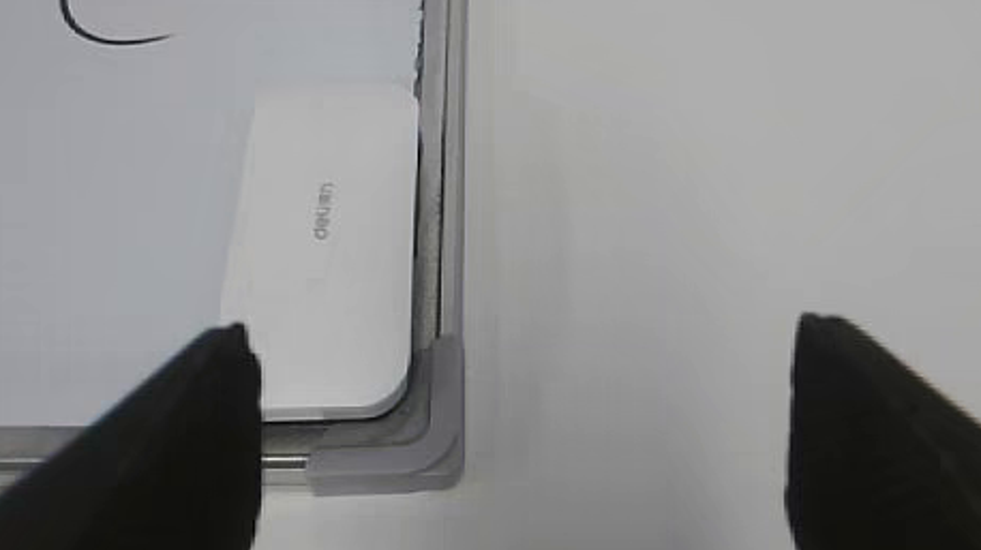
[request] Robot, how far forward along the gripper's axis is the eraser at (326, 245) from your fingertips (centimeters)? Leave out the unit.
[reply] 21.2
[request] teleop check: sideways distance from claw to the eraser at (326, 245) (centimeters)?
[reply] left 6.2
